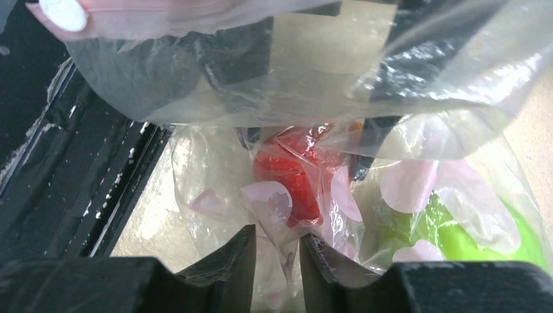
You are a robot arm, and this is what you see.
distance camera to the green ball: 16.2 cm.
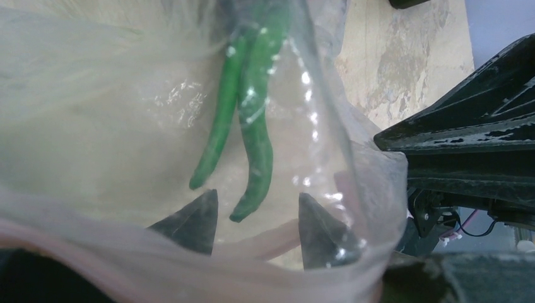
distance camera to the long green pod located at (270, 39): 23.6 cm.
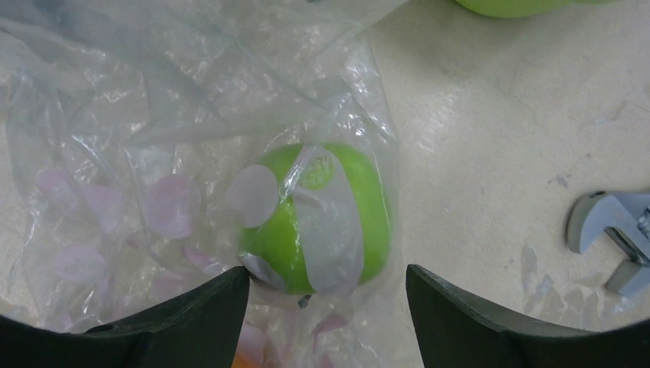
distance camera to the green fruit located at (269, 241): 13.8 cm.
